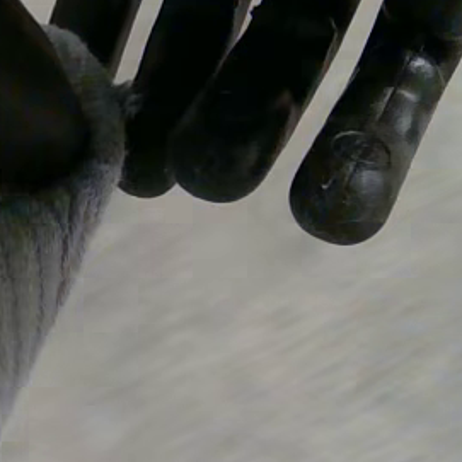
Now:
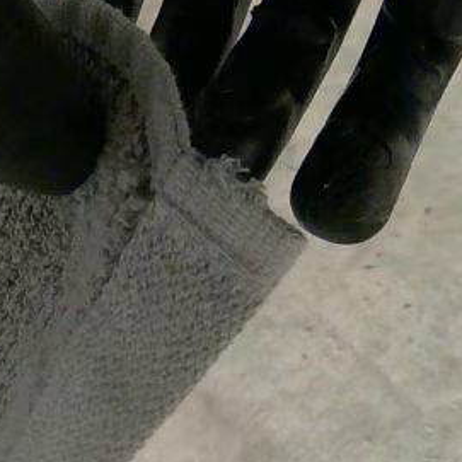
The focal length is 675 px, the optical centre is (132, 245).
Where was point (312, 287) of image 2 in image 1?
[306, 406]
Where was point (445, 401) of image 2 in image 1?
out of view
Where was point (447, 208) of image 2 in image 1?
out of view
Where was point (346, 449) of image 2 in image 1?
out of view
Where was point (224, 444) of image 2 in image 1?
out of view
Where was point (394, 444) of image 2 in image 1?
out of view
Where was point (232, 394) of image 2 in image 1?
out of view
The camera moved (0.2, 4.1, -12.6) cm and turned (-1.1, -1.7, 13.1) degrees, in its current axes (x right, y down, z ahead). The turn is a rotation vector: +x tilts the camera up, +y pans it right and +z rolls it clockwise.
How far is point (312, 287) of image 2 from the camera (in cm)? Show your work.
Match in image 1: (306, 406)
Lens distortion: small
Corrected for the turn = (306, 406) rotated by (1.1, 1.7, -13.1) degrees = (357, 348)
Parallax in y = 348 − 287 = 61 px
Pixels from centre = 348 − 245 = 103 px
Depth = (focal length × move down − pixels from centre × move ahead) / parallax = (675 × 4.1 − 103 × (-12.6)) / 61 = (2767.5 − (-1297.8)) / 61 = 4065.3 / 61 = 66.6 cm
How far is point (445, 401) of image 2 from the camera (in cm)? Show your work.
Match in image 1: out of view, so can't triangulate
Depth ≈ 63.0 cm
